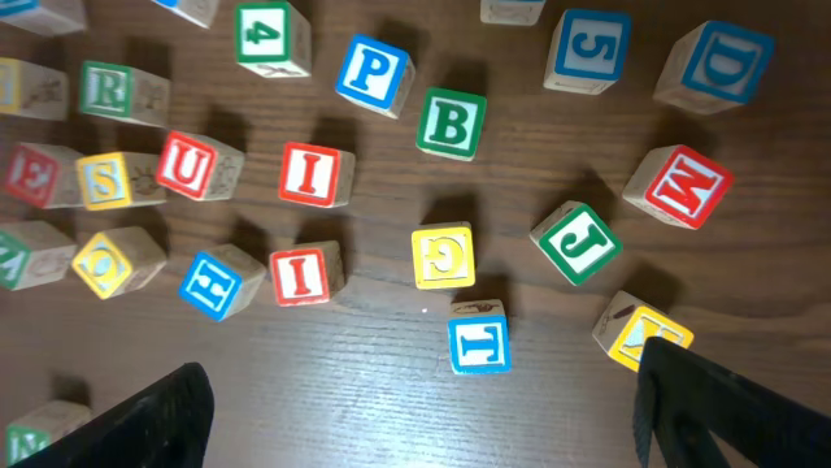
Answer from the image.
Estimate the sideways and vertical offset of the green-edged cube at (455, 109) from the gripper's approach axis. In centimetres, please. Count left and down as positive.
-2, -4
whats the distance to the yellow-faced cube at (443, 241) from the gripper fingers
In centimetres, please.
12
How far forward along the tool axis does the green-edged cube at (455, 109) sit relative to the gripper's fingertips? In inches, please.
5
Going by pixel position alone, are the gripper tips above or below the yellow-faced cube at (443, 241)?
below
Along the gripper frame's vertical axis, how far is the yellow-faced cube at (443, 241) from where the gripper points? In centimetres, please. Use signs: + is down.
2
